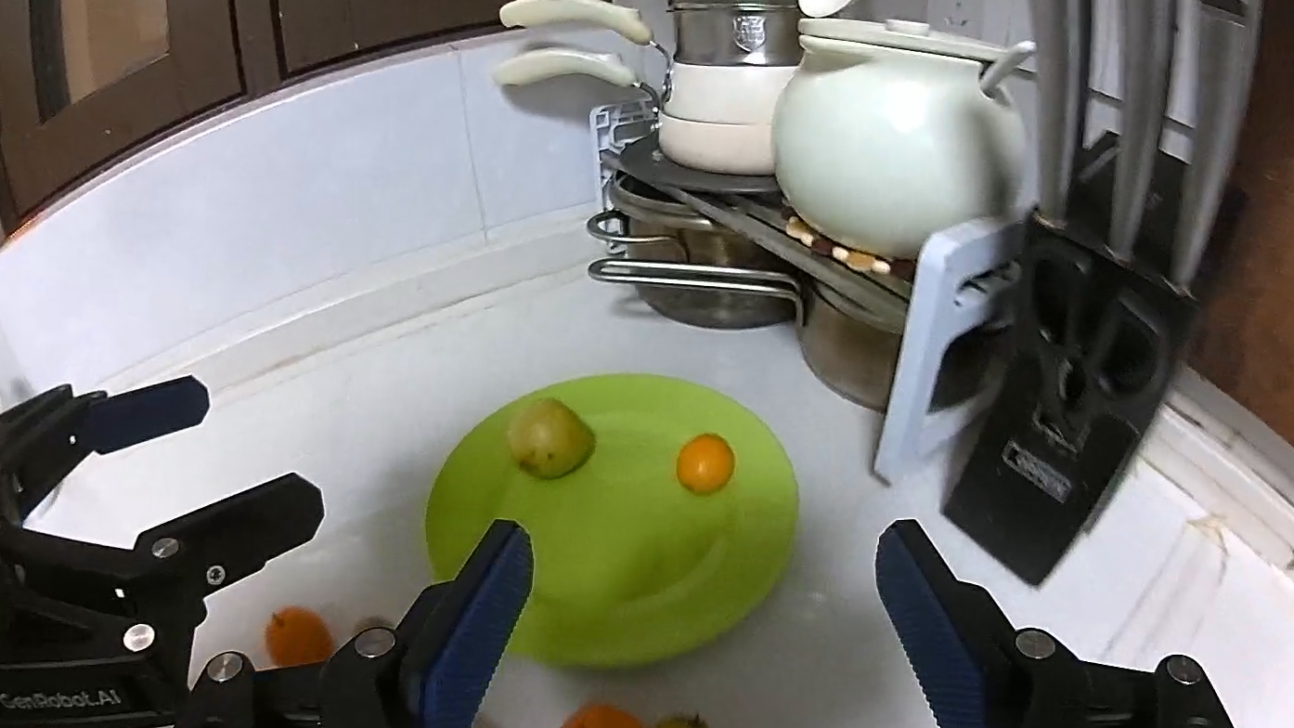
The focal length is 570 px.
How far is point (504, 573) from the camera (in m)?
0.10
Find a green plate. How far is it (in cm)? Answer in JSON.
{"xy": [623, 567], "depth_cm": 29.7}
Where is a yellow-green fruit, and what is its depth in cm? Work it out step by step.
Location: (550, 439)
Opposite edges: (518, 411), (577, 470)
Span in pixels = √((577 − 518)² + (470 − 411)²) = 83 px
Real span ≈ 5.0 cm
Depth = focal length × real span ÷ span in pixels = 570 × 5.0 ÷ 83 = 34.3 cm
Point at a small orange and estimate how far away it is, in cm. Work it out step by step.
Location: (706, 462)
Opposite edges: (705, 433), (705, 496)
Span in pixels = 496 − 433 = 63 px
Real span ≈ 3.7 cm
Depth = focal length × real span ÷ span in pixels = 570 × 3.7 ÷ 63 = 33.5 cm
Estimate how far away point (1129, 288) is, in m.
0.17
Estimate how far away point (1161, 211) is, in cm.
15.7
